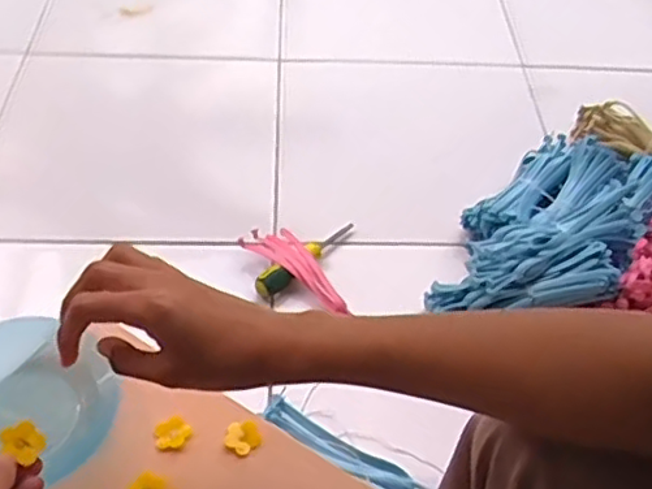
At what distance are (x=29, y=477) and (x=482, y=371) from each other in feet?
0.807

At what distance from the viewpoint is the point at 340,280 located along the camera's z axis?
2.877ft

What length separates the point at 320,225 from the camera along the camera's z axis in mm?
1411

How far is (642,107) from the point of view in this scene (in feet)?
4.012

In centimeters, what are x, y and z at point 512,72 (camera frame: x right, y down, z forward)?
(28.0, -25.9, 113.5)

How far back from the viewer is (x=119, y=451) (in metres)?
0.488

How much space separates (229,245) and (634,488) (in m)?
0.626

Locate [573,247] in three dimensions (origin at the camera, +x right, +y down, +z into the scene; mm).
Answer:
(269, 4, 818)

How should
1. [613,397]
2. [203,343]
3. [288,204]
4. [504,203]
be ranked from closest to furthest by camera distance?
[613,397] < [203,343] < [504,203] < [288,204]

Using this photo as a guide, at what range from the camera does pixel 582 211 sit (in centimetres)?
85.4

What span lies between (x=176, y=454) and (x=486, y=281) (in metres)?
0.437

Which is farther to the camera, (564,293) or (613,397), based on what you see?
(564,293)

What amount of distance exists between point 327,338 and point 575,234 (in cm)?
51.5

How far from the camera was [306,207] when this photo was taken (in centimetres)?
139.7

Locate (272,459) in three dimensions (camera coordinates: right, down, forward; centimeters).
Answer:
(-3.5, 14.1, 49.0)

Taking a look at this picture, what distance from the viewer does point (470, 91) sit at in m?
1.132

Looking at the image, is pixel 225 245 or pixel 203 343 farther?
pixel 225 245

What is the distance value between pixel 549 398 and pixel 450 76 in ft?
2.785

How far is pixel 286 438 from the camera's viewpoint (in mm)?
496

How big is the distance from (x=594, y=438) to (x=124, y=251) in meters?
0.266

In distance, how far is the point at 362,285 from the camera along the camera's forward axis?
2.874ft

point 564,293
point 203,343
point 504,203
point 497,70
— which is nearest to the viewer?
point 203,343
